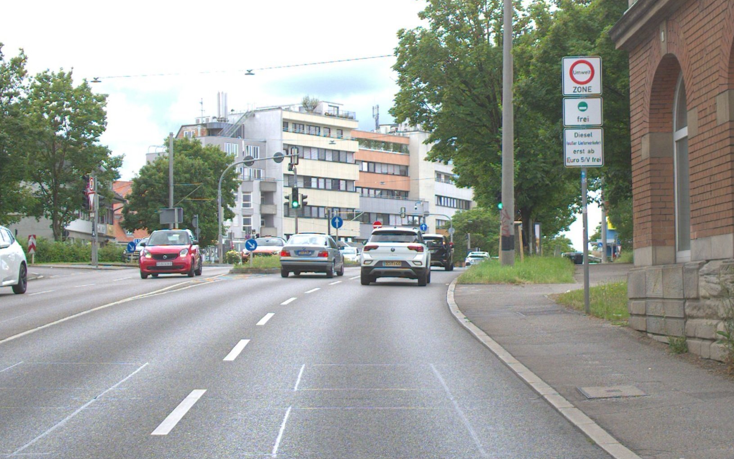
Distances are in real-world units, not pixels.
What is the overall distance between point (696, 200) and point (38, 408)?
9209mm

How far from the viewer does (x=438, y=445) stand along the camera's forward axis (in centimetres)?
1073

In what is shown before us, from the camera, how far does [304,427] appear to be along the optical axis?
11763 millimetres

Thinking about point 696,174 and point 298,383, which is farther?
point 696,174

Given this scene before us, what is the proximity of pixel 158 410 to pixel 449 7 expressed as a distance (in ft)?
141

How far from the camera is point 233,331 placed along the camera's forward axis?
849 inches

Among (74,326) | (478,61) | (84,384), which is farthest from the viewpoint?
(478,61)

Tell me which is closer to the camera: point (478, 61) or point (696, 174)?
point (696, 174)

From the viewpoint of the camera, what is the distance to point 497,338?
786 inches

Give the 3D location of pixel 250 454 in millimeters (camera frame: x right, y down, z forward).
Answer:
(-774, 1489, 10265)

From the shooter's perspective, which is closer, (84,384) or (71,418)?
(71,418)

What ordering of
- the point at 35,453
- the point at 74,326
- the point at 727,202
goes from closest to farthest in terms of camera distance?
the point at 35,453
the point at 727,202
the point at 74,326

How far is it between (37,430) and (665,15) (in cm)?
960

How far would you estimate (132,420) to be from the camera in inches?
470

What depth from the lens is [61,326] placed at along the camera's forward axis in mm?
22121

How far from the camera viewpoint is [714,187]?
16.1 metres

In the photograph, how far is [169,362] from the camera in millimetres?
16829

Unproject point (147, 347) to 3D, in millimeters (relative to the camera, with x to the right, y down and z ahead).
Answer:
(-2671, 1419, 18766)

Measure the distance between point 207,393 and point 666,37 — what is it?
25.8 feet

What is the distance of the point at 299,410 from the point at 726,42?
19.8 ft

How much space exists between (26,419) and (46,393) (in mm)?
1786

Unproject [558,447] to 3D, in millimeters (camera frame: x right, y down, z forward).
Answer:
(1327, 1497, 10654)

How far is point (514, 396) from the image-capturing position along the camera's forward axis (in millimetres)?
13544
